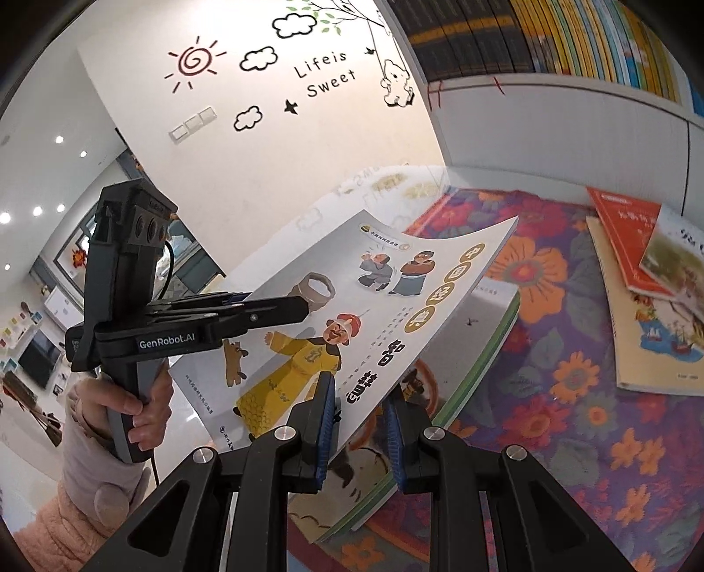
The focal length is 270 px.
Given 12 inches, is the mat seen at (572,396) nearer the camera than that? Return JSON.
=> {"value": true}
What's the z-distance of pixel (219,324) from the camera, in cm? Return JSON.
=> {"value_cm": 13.4}
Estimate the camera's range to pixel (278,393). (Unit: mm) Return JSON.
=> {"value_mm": 165}
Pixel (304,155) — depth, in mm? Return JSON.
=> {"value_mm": 1376}
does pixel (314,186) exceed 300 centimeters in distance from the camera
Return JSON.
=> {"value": false}
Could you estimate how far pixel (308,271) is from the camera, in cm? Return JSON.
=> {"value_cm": 22.1}
